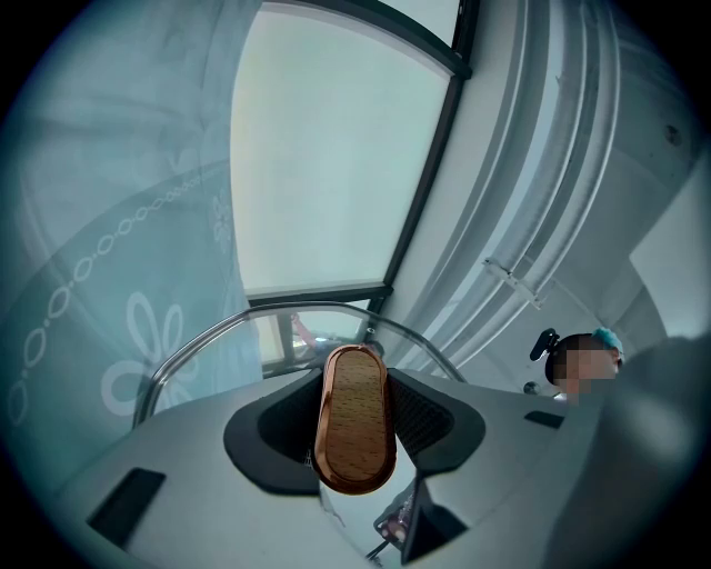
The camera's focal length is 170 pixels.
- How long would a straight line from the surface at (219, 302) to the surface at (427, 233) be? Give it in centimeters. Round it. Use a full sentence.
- The surface at (219, 302) and the surface at (427, 233) sit about 117 centimeters from each other.
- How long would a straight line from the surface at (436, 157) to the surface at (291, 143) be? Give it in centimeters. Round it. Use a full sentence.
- The surface at (436, 157) and the surface at (291, 143) sit about 86 centimeters from each other.
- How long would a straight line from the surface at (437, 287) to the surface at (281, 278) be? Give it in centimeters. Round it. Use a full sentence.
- The surface at (437, 287) and the surface at (281, 278) sit about 114 centimeters from each other.
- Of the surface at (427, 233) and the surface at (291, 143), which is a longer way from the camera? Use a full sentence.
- Comparing the surface at (291, 143) and the surface at (427, 233), the more distant object is the surface at (427, 233).
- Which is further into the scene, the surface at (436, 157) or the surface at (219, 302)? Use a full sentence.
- Of the surface at (436, 157) and the surface at (219, 302), the more remote from the camera is the surface at (436, 157).
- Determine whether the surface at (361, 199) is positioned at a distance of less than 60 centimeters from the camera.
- no
